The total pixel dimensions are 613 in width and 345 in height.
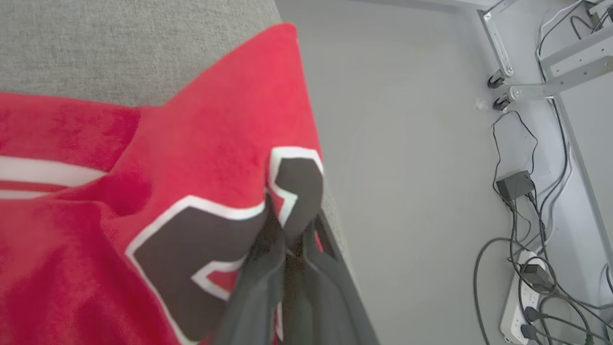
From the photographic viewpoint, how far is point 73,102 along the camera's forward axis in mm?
149

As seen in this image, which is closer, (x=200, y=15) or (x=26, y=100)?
(x=26, y=100)

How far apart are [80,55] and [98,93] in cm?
2.7

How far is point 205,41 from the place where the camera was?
0.210 m

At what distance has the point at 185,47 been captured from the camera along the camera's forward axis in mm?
199

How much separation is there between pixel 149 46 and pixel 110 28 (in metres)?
0.025

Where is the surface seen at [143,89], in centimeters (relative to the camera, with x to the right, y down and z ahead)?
(-9.8, -4.9, 17.6)

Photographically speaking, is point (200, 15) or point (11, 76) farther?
point (200, 15)

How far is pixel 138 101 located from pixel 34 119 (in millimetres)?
51

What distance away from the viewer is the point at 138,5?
0.635ft

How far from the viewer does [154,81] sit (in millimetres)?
181

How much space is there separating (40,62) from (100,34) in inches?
1.47

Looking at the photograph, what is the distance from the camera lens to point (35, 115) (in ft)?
0.458

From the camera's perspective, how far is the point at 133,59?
0.586 feet

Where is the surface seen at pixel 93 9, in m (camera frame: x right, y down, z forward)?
(-0.133, -0.102, 0.176)

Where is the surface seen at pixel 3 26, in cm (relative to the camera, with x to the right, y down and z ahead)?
(-16.6, -8.0, 14.8)

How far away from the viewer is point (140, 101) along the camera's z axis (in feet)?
0.566

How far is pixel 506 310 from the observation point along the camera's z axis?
662 millimetres

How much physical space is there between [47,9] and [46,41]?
0.078ft

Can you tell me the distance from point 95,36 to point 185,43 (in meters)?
0.053
